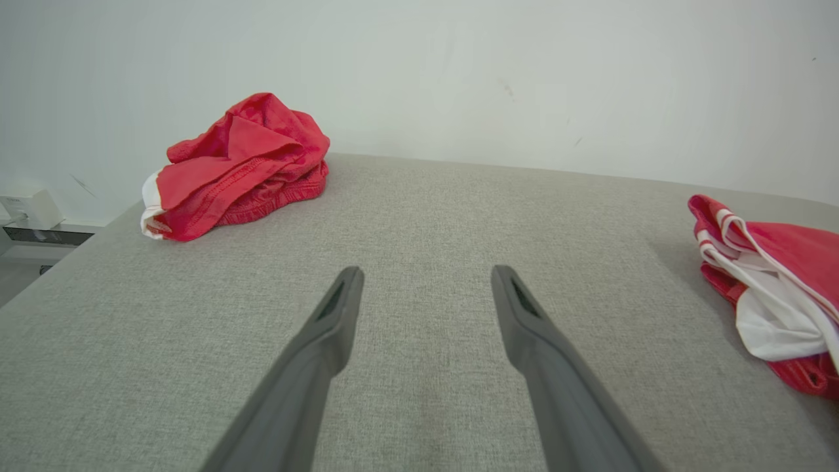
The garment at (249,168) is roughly 6in across.
